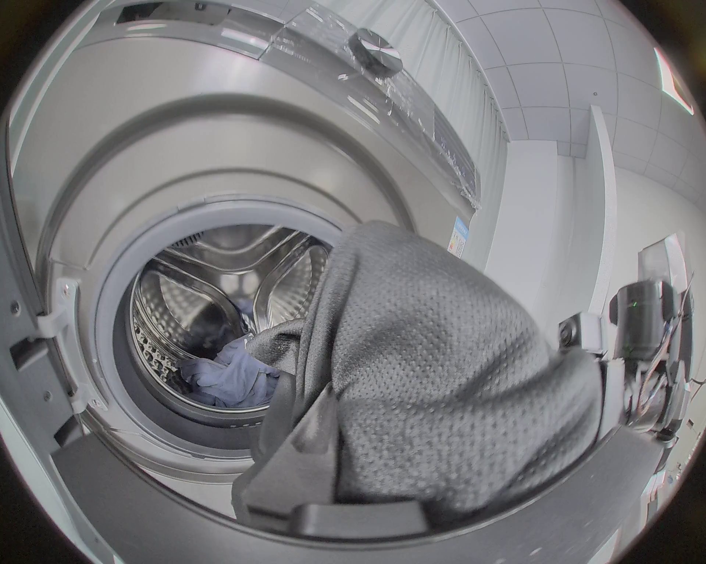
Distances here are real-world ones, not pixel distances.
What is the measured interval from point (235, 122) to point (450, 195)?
0.27 metres

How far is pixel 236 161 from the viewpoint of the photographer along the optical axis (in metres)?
0.11

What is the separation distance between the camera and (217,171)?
4.12 inches

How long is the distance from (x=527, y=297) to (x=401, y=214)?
232.9cm

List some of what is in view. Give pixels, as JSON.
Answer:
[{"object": "grey garment", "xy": [441, 367]}]

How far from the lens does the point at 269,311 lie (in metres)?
0.44

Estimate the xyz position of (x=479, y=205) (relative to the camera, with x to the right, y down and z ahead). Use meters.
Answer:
(0.225, -0.135, 0.288)

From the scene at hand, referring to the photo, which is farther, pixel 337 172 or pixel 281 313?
pixel 281 313

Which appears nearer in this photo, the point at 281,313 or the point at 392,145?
the point at 392,145

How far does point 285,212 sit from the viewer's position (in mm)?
135

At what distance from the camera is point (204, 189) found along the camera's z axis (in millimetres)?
102

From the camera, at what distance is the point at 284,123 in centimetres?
11.5

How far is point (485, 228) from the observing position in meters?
1.72

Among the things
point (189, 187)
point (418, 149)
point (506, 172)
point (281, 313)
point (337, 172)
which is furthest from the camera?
point (506, 172)

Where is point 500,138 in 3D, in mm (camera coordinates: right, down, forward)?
(1748, -1693, 1560)

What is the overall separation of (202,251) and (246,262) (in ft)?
0.32

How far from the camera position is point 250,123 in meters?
0.10

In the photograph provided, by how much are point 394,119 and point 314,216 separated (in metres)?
0.13
